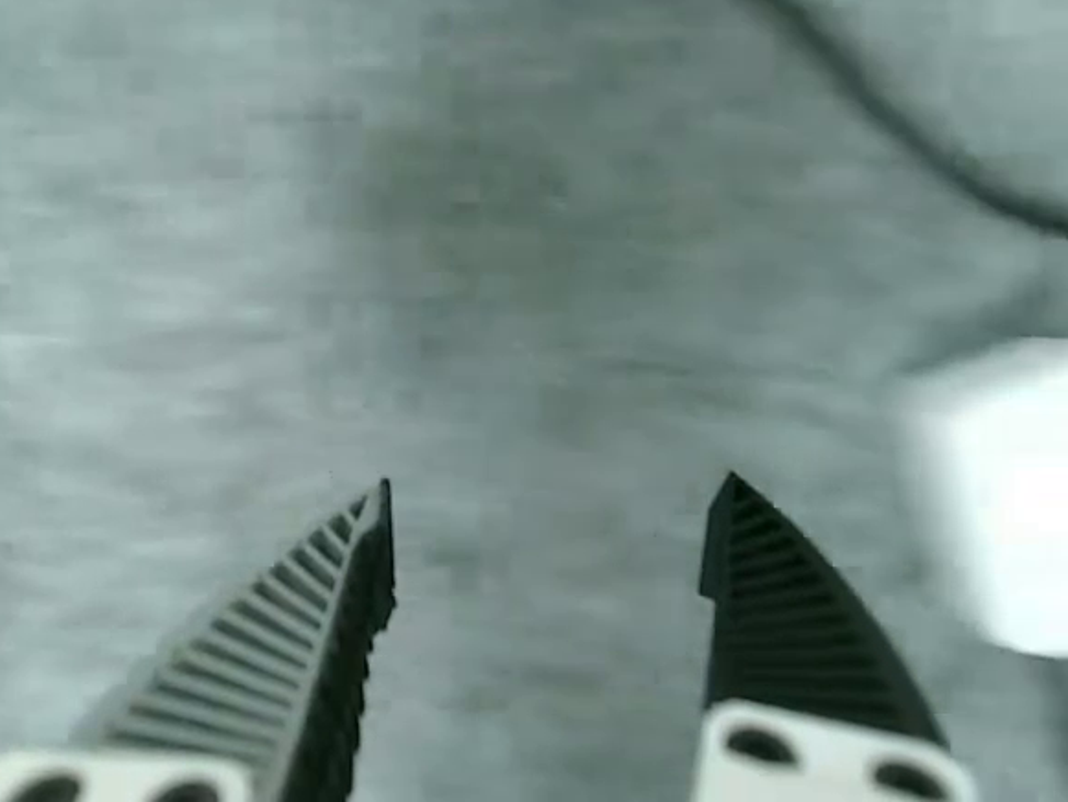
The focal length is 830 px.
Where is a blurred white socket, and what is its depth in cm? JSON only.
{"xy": [997, 490], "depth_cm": 14.9}
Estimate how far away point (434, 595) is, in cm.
16.2
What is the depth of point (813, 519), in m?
0.16
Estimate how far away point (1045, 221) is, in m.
0.15
